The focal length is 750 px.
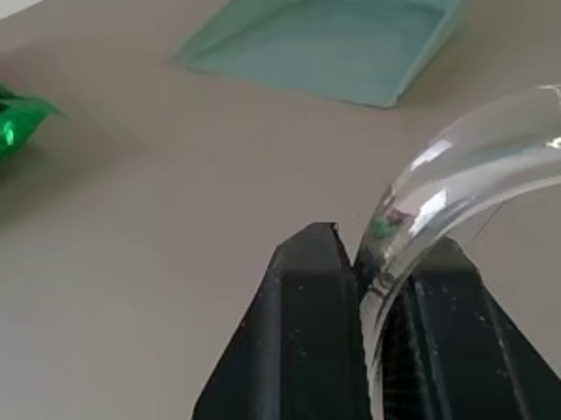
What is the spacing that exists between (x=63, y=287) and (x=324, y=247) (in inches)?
8.88

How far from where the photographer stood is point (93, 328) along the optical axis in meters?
0.27

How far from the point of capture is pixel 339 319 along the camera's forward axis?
0.07 meters

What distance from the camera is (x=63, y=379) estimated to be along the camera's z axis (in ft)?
0.81

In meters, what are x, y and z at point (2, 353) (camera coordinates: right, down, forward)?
(-0.098, 0.050, 0.261)

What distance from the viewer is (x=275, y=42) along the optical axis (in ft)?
1.43

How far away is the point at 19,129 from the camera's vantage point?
345 millimetres

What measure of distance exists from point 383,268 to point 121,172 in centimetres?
28.0

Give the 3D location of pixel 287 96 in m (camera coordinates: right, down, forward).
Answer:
(0.003, -0.059, 0.382)

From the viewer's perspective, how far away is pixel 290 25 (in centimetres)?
45.1

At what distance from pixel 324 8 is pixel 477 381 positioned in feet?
1.38

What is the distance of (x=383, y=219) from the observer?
0.09 m

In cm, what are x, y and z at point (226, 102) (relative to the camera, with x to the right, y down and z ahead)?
(-2.8, -5.6, 38.7)

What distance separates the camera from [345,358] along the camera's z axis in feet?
0.22

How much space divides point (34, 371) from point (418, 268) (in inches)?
8.04

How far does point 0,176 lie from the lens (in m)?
0.36
